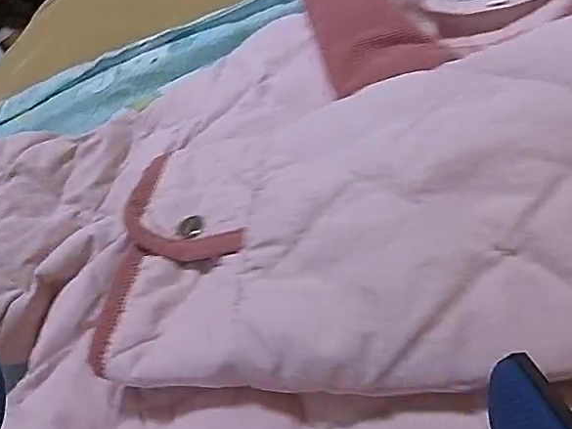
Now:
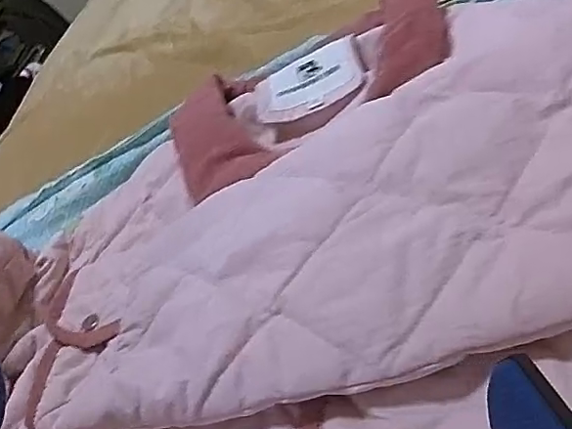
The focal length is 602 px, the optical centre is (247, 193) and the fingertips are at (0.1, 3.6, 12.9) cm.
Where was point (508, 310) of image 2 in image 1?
out of view
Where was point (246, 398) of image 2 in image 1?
[466, 368]
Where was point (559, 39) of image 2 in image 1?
out of view
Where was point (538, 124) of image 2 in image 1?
out of view
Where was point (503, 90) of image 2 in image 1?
out of view
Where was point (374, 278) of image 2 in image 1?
out of view
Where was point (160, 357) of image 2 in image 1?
[323, 292]
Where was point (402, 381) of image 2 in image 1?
out of view
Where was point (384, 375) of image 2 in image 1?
out of view
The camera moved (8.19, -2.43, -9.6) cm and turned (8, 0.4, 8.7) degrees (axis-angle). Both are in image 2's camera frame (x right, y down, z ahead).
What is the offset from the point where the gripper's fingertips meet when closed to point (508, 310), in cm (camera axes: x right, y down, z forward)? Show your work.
In image 1: out of view, so can't triangulate
Depth by eye ≈ 21.3 cm
Right of the camera ≈ 10.0 cm
Down from the camera ≈ 4.5 cm
From the fingertips = (right, down, depth) − fingertips = (10.0, 4.5, 21.3) − (0.1, 3.6, 12.9) = (9.9, 0.9, 8.4) cm
Between the fingers? no
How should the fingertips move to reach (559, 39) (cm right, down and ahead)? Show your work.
In image 1: out of view, so can't triangulate
Depth by eye ≈ 27.9 cm
Right of the camera ≈ 16.4 cm
Down from the camera ≈ -8.1 cm
From the fingertips = (right, down, depth) − fingertips = (16.4, -8.1, 27.9) − (0.1, 3.6, 12.9) = (16.3, -11.7, 15.0) cm
Between the fingers? no
